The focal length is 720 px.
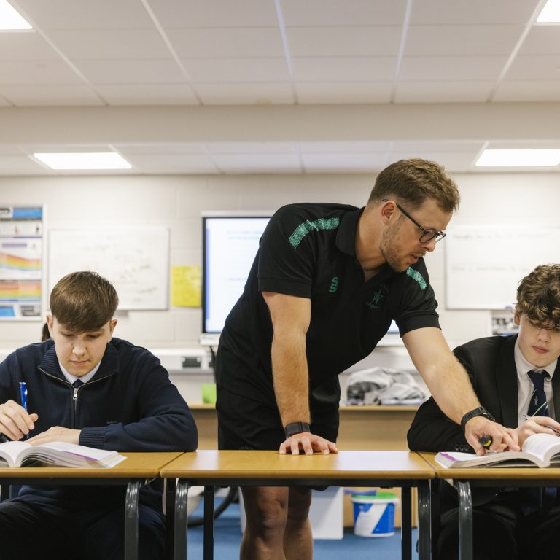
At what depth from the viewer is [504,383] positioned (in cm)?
189

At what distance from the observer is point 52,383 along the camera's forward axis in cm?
189

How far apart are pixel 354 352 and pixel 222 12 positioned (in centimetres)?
190

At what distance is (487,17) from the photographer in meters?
3.22

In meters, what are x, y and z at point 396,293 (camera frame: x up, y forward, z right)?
(-0.04, 1.94, 0.31)

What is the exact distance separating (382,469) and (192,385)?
3.67 meters

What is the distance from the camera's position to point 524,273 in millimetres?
4941

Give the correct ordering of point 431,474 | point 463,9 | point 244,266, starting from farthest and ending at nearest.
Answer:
point 244,266 > point 463,9 > point 431,474

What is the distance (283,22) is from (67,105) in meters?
1.68

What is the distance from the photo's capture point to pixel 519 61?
3672 mm

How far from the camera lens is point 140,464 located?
1.54 m

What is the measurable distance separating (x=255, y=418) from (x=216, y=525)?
7.77ft

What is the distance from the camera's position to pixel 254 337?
77.1 inches

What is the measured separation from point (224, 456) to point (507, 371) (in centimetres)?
78

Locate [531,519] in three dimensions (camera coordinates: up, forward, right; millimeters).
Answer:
(-568, 1716, 597)

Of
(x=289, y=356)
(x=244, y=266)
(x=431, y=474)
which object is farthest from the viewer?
(x=244, y=266)

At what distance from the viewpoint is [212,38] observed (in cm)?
344

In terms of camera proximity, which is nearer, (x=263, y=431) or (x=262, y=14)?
(x=263, y=431)

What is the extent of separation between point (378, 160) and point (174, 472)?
11.7 ft

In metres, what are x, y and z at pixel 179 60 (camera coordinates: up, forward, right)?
(1.12, 3.70, -0.51)

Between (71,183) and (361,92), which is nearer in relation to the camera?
(361,92)

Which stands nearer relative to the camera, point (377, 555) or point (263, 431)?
point (263, 431)

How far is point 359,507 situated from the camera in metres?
3.87
